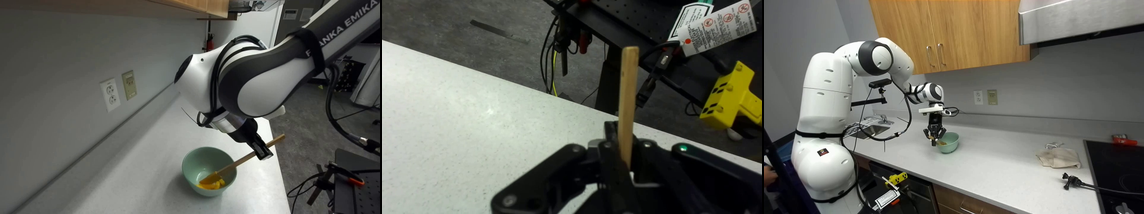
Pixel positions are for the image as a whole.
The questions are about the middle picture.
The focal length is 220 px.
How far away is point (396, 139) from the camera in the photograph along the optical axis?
309 mm

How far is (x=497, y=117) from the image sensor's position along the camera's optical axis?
0.32 metres

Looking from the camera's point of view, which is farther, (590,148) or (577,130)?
(577,130)

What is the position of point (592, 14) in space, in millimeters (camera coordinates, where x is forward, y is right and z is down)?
(439, 39, -188)

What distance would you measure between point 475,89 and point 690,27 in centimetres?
34.2

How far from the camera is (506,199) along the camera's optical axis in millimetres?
86

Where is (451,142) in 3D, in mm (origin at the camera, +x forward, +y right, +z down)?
(305, -170, 50)

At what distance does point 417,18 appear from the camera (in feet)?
5.02

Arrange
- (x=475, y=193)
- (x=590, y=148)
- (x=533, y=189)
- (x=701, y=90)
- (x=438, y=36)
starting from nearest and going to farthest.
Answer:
(x=533, y=189)
(x=590, y=148)
(x=475, y=193)
(x=701, y=90)
(x=438, y=36)

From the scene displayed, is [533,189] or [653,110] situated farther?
[653,110]

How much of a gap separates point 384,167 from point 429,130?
0.07m

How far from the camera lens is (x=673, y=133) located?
121.1 centimetres

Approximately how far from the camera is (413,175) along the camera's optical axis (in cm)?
28.8

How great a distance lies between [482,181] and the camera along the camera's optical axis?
0.28 meters

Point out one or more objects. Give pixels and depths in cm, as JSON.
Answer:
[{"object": "handle", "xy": [628, 89], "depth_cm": 11.3}, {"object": "yellow power strip", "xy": [727, 95], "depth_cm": 31.7}]

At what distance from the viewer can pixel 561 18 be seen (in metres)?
0.45

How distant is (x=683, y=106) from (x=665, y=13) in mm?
992

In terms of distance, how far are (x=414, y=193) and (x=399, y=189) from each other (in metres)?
0.02
